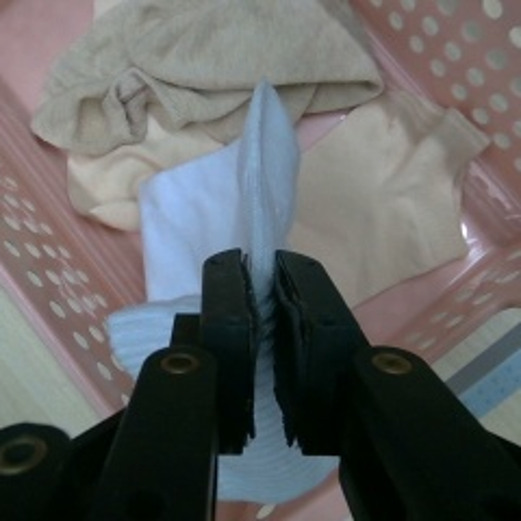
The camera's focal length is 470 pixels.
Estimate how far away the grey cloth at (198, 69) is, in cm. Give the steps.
Physical size ~ 16.3 cm
Edge pixels: (46, 83), (368, 54)
Size in pixels = sqrt((368 - 46)**2 + (83 - 54)**2) = 323 px
Depth = focal length * physical size / size in pixels = 470 * 16.3 / 323 = 23.7 cm
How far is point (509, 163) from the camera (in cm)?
22.0
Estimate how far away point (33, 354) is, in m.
0.25
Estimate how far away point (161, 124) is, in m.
0.24
